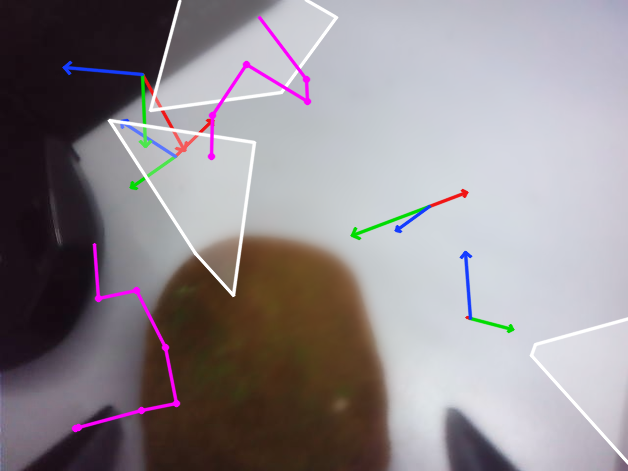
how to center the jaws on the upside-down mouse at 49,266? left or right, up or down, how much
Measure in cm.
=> The end effector points straight at the upside-down mouse at 49,266 after shifting 6 centimetres left and 2 centimetres up.
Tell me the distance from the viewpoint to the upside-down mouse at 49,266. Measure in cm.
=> Measured from the camera, the upside-down mouse at 49,266 is 11 centimetres away.
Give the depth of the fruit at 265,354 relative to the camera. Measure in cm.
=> Seen from the camera, the fruit at 265,354 lies at a depth of 9 centimetres.
